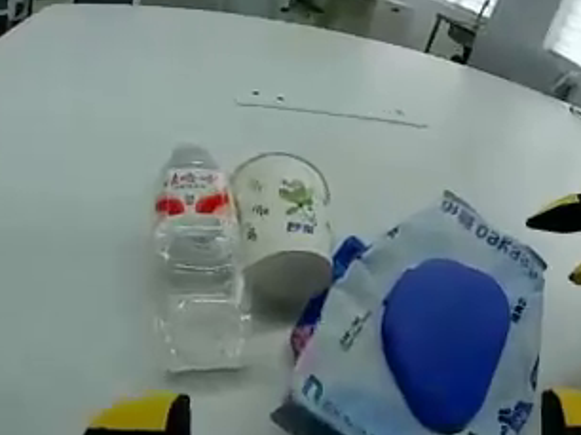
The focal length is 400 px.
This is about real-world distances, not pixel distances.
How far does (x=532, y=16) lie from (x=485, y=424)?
324.9 cm

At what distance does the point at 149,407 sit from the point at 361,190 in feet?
1.05

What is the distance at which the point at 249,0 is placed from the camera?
1.12 m

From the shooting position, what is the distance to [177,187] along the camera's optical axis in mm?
237

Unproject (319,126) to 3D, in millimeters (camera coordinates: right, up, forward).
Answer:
(35, 113, 487)

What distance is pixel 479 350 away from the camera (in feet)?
0.62

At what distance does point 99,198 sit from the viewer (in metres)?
0.30

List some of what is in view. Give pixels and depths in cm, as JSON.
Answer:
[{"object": "blue packet", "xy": [426, 348], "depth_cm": 18.0}, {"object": "paper cup", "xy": [283, 221], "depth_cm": 23.2}]

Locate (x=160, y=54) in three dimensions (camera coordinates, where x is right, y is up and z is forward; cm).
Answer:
(-22.0, 25.9, 58.9)

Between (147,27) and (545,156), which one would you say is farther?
(147,27)

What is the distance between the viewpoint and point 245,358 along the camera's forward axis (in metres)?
0.22

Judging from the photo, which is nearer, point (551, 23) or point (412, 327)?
point (412, 327)

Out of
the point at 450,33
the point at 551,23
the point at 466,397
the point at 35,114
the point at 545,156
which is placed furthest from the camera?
the point at 450,33

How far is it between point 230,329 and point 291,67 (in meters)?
0.56

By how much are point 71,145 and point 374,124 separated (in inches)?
15.26

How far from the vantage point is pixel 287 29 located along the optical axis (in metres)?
0.92

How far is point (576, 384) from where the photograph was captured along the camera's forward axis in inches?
9.09

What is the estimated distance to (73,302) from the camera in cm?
21.8
